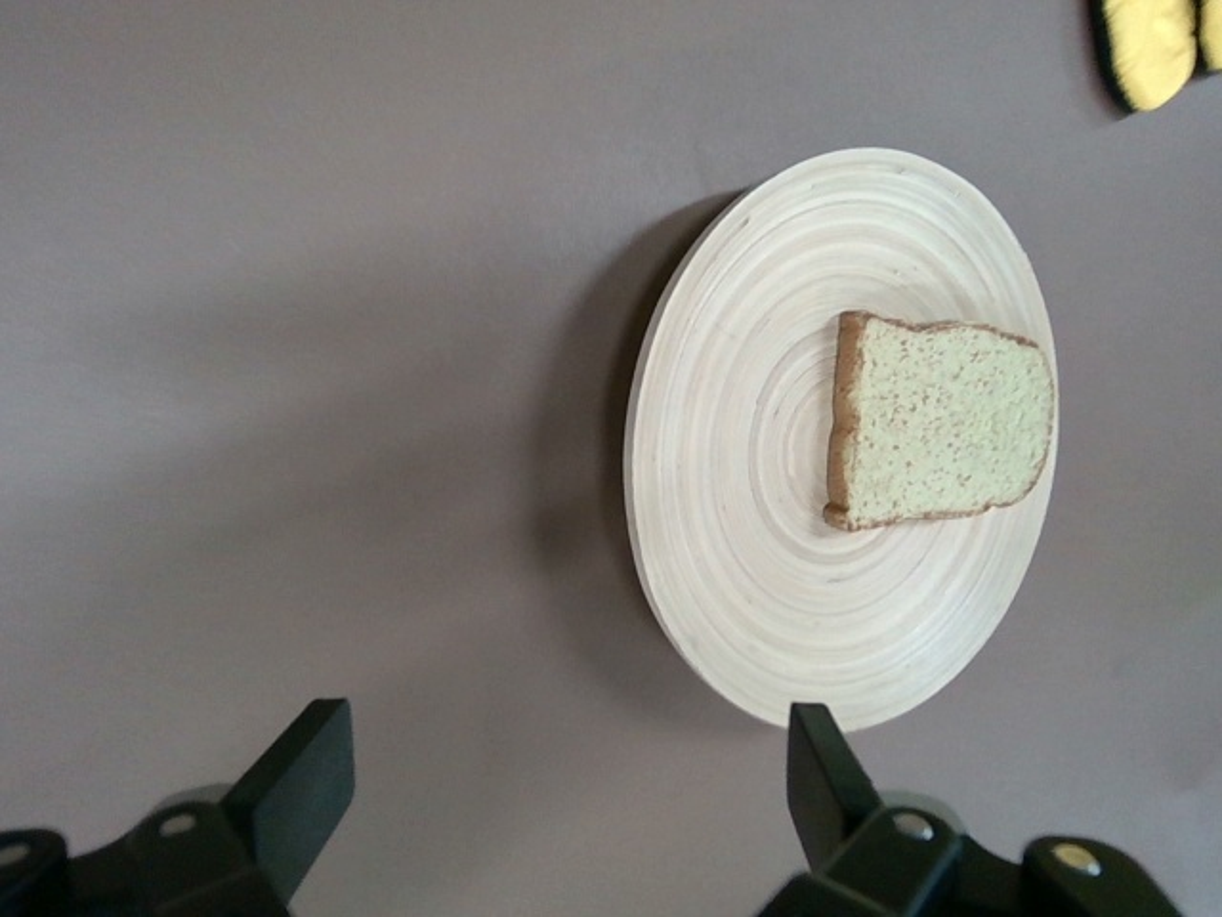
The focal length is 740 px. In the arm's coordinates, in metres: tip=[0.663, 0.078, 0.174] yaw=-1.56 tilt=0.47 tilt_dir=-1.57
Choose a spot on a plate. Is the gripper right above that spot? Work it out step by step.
Plate: pixel (726, 574)
Going straight down, the gripper lands at: (410, 578)
Offset right in the image ≈ 0.150 m
Offset up in the image ≈ -0.012 m
Image right, in the arm's axes = (cos(yaw), sin(yaw)) = (cos(-1.56), sin(-1.56)) = (0.011, -1.000)
Image up, in the arm's axes = (-sin(yaw), cos(yaw)) = (1.000, 0.011)
Move = offset right × image right + offset up × image up = 0.150 × (0.011, -1.000) + (-0.012) × (1.000, 0.011) = (-0.010, -0.150) m
New position = tip + move = (0.663, 0.078) + (-0.010, -0.150) = (0.653, -0.072) m
Length of the move = √((-0.010)² + (-0.150)²) = 0.150 m
Lined up (within 0.02 m)? 0.150 ≥ 0.02, so no
